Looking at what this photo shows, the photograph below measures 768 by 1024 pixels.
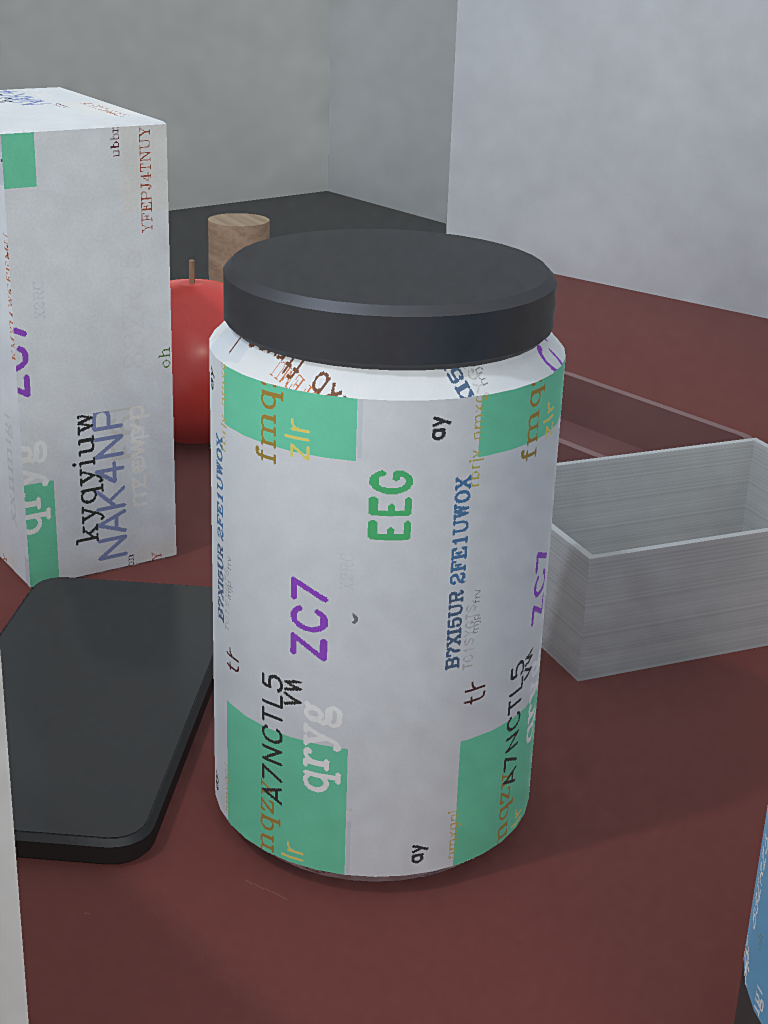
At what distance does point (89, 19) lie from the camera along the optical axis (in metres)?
3.833

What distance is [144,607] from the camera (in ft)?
1.668

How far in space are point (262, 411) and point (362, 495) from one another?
3.0 cm

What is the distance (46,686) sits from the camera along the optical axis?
45.7 cm

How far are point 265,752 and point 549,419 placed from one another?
0.109m

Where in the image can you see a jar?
(380, 544)

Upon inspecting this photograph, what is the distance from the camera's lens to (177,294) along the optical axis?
0.648 m

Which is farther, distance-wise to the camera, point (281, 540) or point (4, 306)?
point (4, 306)

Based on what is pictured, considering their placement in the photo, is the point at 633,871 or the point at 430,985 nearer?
the point at 430,985

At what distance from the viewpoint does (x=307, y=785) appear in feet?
1.223

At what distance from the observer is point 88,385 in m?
0.521

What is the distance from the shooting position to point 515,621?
369mm

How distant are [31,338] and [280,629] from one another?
0.631 ft

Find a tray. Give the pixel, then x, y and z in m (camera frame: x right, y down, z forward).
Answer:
[661,581], at (0.090, 0.023, 0.486)

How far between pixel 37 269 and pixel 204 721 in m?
0.161

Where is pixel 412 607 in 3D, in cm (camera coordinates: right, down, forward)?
(0.7, 2.2, 35.0)

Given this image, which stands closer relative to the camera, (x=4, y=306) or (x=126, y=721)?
(x=126, y=721)

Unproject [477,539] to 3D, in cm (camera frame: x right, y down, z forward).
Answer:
(2.2, 0.6, 34.9)

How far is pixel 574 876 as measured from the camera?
392 mm
